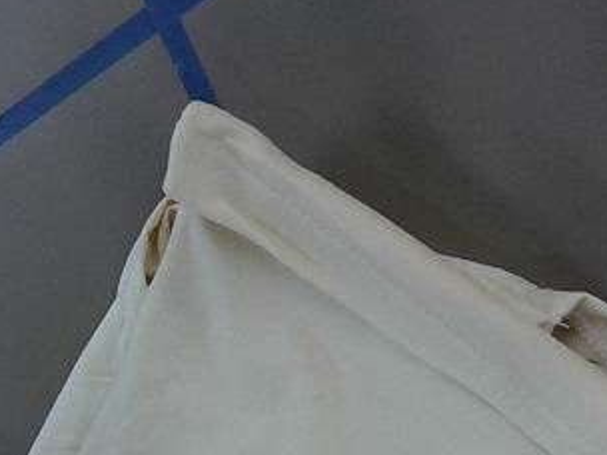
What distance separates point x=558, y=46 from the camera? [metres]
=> ~0.263 metres
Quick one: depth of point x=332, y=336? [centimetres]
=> ~29.7 centimetres
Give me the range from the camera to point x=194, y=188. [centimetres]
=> ~30.0 centimetres
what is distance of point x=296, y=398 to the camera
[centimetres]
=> ~30.8 centimetres
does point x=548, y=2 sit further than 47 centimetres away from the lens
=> No
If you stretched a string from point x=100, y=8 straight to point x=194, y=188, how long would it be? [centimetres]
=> ~8.2 centimetres
